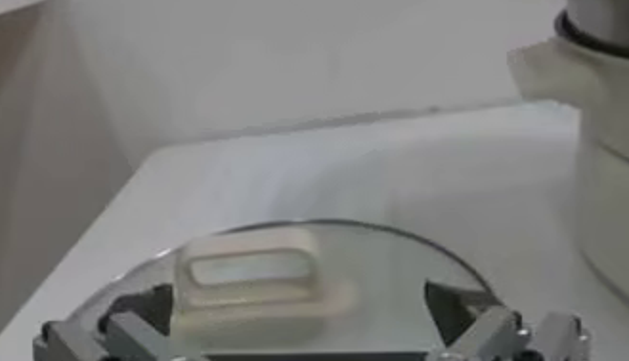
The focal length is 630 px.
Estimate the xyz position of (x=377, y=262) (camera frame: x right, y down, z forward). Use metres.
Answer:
(0.042, 0.056, 0.439)

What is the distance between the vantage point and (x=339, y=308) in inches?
13.98

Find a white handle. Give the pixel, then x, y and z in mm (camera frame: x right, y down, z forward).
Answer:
[247, 268], at (-39, 50, 359)

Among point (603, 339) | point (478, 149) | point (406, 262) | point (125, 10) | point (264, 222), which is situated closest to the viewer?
point (603, 339)

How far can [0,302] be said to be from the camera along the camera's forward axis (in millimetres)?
879

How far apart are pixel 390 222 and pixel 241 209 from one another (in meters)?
0.137

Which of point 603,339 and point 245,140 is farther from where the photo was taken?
point 245,140

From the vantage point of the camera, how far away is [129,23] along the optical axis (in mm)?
705

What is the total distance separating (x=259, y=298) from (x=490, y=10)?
1.482 feet

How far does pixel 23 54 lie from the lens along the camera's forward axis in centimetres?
73.0

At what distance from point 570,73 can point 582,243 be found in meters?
0.117

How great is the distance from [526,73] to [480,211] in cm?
15.7

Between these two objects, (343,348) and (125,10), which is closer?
(343,348)

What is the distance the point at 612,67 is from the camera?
0.312 meters

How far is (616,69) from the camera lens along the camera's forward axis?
0.310 meters

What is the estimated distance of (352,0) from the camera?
67.6 centimetres

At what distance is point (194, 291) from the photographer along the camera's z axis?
0.364 metres

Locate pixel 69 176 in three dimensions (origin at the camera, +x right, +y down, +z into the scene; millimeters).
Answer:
(-317, -5, 789)
